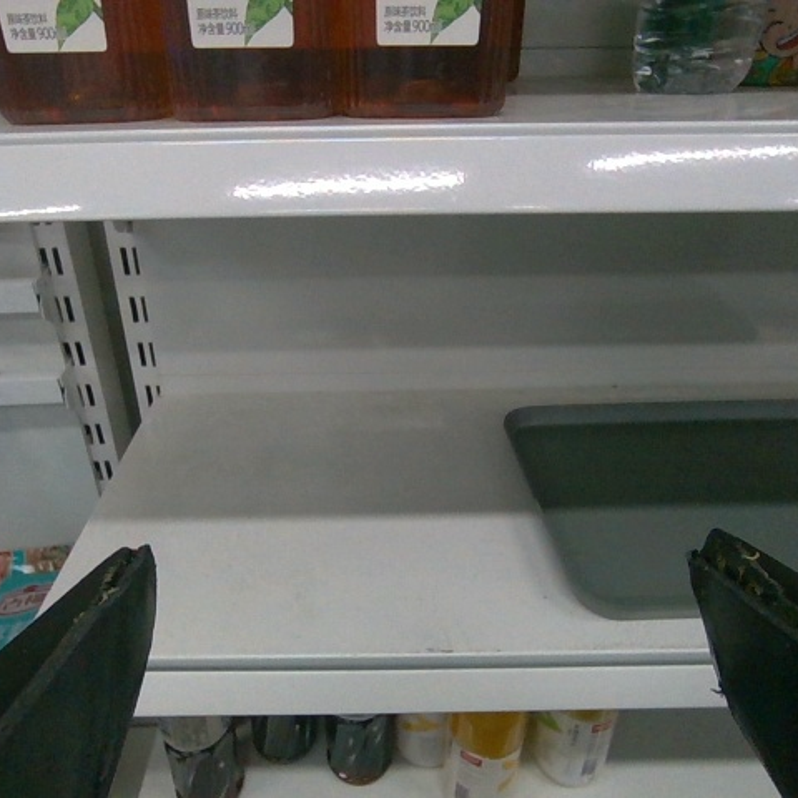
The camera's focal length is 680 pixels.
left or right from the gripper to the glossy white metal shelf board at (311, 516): Left.
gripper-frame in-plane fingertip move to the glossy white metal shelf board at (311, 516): 4.4 centimetres to the left, then 26.2 centimetres down.
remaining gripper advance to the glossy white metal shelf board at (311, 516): 33.3 centimetres.
